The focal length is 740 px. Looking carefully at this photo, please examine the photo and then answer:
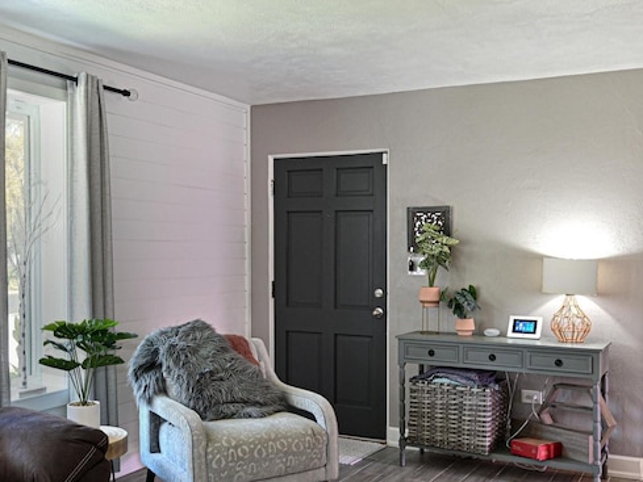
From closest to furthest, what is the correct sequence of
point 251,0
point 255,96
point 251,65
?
point 251,0
point 251,65
point 255,96

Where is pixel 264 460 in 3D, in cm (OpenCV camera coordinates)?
(-26, 99, 334)

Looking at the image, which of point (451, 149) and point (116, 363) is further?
point (451, 149)

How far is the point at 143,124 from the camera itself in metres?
4.61

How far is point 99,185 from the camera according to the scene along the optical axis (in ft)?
13.3

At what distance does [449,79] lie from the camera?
15.6 feet

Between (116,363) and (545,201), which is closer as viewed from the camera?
(116,363)

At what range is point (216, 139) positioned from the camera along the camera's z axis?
530 cm

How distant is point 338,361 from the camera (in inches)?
208

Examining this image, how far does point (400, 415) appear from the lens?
4.71 m

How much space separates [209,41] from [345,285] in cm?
206

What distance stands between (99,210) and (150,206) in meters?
0.62

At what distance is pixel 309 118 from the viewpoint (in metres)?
5.39

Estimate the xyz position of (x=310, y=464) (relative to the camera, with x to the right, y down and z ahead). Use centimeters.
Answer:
(-5, 105, 348)

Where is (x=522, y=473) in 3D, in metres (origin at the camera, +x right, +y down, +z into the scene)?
(1.21, 1.40, 4.42)

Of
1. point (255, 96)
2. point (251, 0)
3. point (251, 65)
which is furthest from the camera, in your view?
point (255, 96)

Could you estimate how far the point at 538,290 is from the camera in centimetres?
461

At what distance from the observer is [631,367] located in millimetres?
4362

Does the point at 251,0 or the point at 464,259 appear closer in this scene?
the point at 251,0

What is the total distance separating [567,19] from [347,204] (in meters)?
2.19

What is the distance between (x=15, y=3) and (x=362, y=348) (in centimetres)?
306

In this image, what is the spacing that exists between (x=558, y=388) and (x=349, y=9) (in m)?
2.49

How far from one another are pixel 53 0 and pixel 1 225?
1.05 meters
